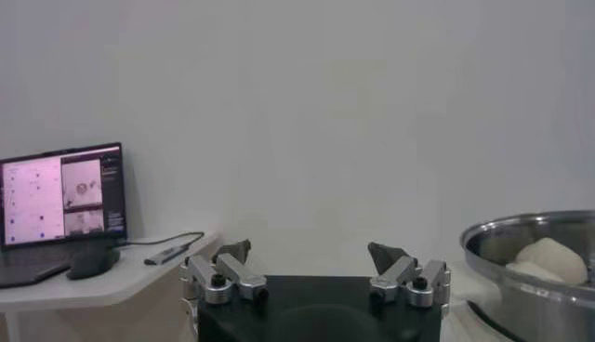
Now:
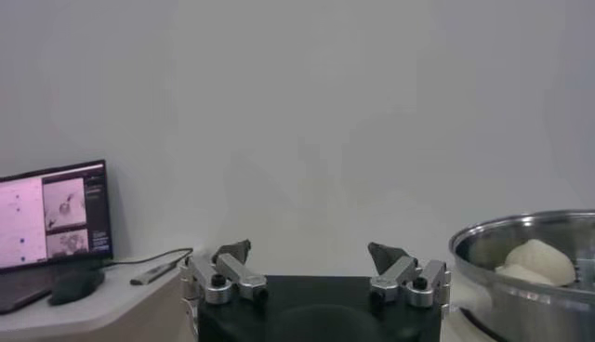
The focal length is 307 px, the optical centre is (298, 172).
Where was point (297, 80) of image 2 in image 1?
[313, 69]
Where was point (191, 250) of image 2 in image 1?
[202, 234]
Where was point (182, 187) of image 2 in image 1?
[195, 172]
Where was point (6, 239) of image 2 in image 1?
[26, 215]
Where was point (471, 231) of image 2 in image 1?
[483, 227]
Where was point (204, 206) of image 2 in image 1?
[217, 192]
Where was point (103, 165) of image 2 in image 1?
[119, 148]
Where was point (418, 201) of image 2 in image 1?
[430, 195]
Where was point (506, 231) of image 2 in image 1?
[518, 229]
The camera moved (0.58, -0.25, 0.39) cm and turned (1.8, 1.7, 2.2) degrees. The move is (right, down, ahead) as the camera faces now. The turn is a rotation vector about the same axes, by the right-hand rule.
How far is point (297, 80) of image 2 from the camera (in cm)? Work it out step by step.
Same point in image 1: (313, 69)
Lens distortion: small
Without the rotation = (313, 69) rotated by (-1.8, -1.7, -2.2) degrees = (300, 79)
Parallax in x = 300 - 297 = 3 px, too small to triangulate
Depth ≈ 71.9 cm
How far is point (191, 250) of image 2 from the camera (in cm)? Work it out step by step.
Same point in image 1: (202, 234)
Lens distortion: small
Without the rotation = (202, 234) rotated by (-1.8, -1.7, -2.2) degrees = (194, 249)
Parallax in x = 194 - 191 = 3 px, too small to triangulate
Depth ≈ 70.4 cm
